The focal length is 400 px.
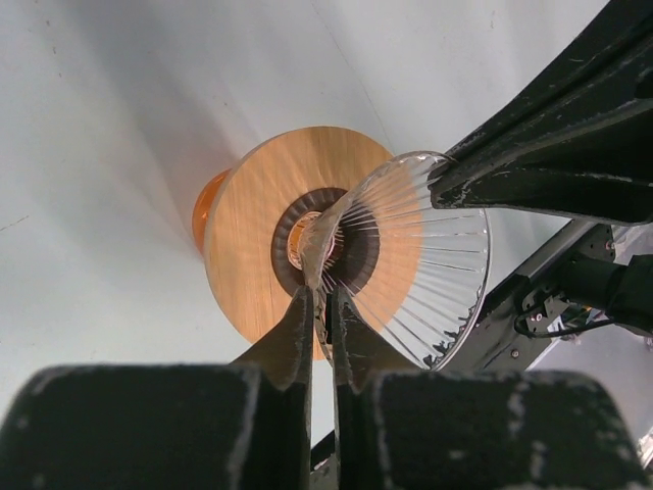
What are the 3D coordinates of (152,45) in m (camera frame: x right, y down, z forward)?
(-0.123, -0.141, 0.274)

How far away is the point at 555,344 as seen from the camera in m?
0.56

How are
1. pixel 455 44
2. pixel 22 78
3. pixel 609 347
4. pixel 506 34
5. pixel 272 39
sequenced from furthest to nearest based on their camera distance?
pixel 609 347 → pixel 506 34 → pixel 455 44 → pixel 272 39 → pixel 22 78

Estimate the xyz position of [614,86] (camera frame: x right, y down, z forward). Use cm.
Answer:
(8.4, -4.8, 11.6)

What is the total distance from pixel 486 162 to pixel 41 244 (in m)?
0.28

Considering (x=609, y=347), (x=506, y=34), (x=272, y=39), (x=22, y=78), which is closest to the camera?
(x=22, y=78)

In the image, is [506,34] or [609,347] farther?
[609,347]

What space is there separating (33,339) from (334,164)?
0.24m

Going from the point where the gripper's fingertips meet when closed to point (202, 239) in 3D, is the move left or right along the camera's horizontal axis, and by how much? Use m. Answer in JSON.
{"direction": "left", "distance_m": 0.094}

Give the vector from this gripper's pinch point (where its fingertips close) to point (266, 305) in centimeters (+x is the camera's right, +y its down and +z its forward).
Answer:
(-2.9, 1.0, 4.3)

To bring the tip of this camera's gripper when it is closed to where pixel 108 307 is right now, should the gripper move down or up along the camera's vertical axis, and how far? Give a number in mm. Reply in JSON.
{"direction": "down", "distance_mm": 26}

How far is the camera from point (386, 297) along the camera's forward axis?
22.1 centimetres

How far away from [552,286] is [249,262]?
47.0 centimetres

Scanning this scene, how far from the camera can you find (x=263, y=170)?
0.595 feet

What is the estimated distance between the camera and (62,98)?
0.840 feet

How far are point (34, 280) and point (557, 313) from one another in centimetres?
57.8

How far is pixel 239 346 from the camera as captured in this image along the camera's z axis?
0.34 meters

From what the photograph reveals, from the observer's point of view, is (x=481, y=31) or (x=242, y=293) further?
(x=481, y=31)

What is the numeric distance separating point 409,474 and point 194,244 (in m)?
0.30

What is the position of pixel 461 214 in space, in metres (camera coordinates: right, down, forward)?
(0.068, -0.017, 0.204)

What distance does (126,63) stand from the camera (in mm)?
269

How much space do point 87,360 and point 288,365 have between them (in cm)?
27.7

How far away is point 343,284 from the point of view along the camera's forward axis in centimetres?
21.1

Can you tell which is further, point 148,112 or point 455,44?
point 455,44

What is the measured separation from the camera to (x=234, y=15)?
0.30 metres

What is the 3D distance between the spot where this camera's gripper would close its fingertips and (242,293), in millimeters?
54

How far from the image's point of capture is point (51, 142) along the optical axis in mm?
257
